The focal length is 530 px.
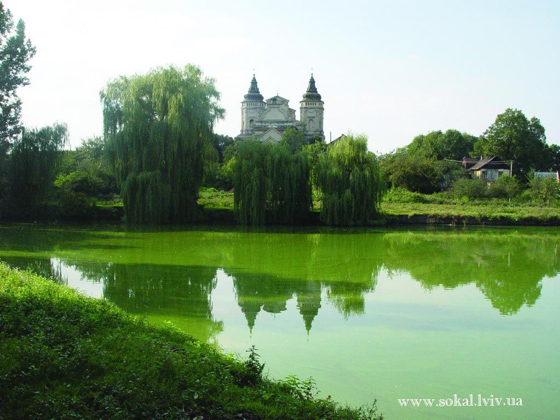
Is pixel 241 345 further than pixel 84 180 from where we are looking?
No

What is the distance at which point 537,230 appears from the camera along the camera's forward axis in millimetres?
30477

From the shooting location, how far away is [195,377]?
5.61m

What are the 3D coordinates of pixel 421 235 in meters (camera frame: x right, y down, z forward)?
(7.19, 1.28, 26.97)

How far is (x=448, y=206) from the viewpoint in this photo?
36838 millimetres

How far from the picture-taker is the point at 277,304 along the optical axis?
11.2 meters

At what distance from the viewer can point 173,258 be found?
671 inches

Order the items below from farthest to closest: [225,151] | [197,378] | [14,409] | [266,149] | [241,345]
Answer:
[225,151], [266,149], [241,345], [197,378], [14,409]

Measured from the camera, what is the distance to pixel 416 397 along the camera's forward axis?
254 inches

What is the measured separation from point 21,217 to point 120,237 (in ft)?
39.0

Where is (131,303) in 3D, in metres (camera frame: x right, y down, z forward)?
(-3.01, 1.89, 10.77)

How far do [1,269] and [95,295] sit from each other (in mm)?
1935

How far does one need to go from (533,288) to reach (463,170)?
4009 cm

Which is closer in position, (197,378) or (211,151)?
(197,378)

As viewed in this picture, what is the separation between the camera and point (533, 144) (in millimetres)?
59486

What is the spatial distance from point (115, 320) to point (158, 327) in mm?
615

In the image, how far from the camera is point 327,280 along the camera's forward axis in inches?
563

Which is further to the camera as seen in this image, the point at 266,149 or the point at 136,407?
the point at 266,149

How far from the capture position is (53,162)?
31241 mm

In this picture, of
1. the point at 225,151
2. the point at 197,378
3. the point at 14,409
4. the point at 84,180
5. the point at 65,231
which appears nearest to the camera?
the point at 14,409

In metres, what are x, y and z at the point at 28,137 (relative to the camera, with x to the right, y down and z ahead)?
(-14.61, -4.22, 30.87)

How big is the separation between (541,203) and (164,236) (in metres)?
28.6

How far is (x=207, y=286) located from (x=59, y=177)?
27495 millimetres
